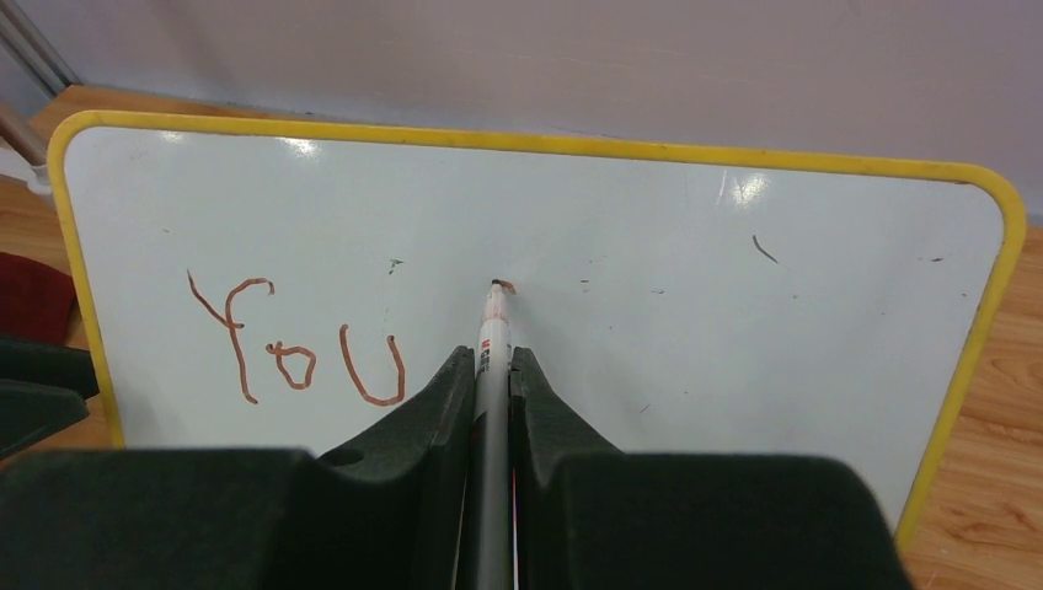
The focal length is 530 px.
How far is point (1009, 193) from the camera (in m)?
0.169
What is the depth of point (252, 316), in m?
0.213
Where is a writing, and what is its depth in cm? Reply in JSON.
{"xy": [298, 384], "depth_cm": 22.0}
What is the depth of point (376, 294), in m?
0.204
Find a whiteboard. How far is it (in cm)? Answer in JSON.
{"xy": [748, 300], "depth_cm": 18.9}
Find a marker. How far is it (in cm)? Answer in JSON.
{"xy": [487, 552], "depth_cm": 8.8}
